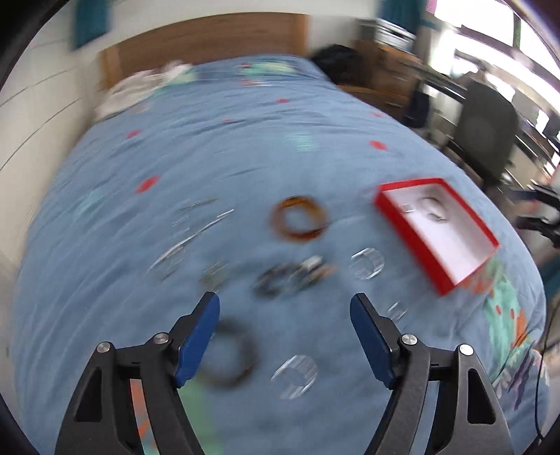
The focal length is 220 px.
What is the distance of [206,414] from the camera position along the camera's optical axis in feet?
0.523

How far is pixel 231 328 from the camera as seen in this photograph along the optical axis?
22.0cm

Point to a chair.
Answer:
[486, 125]

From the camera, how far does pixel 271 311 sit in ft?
0.773

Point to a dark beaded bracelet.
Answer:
(285, 276)

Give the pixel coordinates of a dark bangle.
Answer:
[232,353]

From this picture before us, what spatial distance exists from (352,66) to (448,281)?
1708 mm

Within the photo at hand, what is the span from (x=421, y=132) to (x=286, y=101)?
1540 mm

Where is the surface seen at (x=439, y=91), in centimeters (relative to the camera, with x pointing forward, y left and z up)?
(118.0, -135.1, 127.9)

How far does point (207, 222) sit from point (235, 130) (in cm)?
31.2

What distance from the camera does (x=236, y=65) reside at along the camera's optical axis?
0.935 metres

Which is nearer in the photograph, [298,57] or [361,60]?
[298,57]

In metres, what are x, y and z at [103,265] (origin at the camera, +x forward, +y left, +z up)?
(0.245, 0.279, -0.042)

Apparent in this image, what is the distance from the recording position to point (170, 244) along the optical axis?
278 mm

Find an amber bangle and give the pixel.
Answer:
(300, 223)

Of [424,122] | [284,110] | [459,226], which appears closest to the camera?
[459,226]

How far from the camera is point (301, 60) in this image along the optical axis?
41.58 inches

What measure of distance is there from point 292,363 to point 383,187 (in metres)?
0.299

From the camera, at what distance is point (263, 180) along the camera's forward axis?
363mm

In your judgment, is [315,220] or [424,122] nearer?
[315,220]

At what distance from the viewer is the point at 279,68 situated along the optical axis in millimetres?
966
